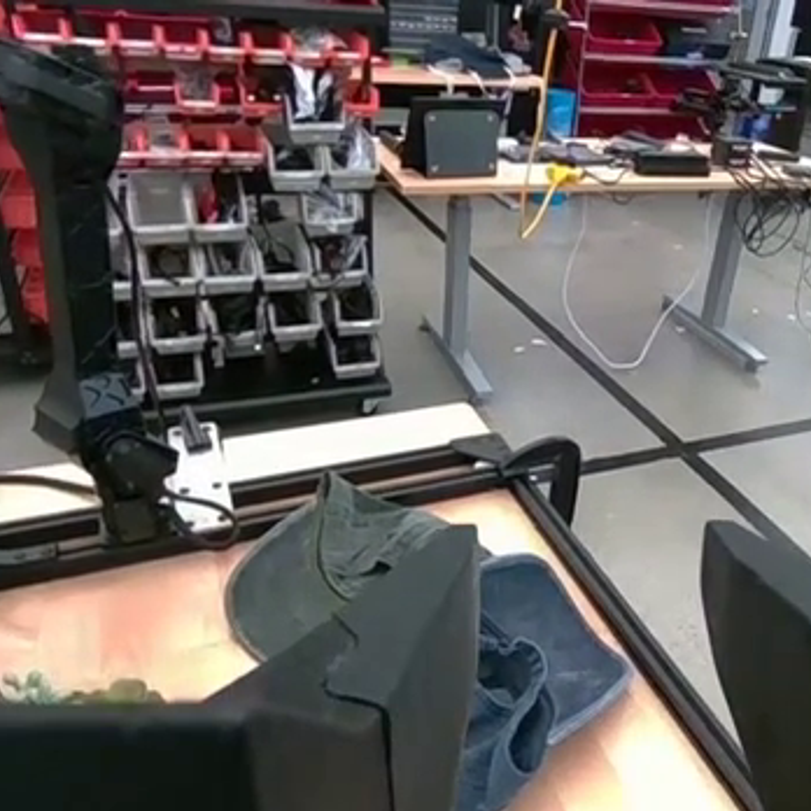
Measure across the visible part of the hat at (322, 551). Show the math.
True size: about 18.8 cm
Endpoints: (231, 625), (386, 501)
Size in the image = sqrt((386 - 231)^2 + (625 - 501)^2) = 198 px
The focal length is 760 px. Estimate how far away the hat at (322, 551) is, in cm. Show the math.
Depth = focal length * true size / size in the image = 760 * 18.8 / 198 = 72.2 cm
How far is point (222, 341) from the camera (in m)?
2.324
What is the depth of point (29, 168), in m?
0.523
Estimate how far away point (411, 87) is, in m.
4.410
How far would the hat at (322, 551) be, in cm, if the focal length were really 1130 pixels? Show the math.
Depth = focal length * true size / size in the image = 1130 * 18.8 / 198 = 107.3 cm
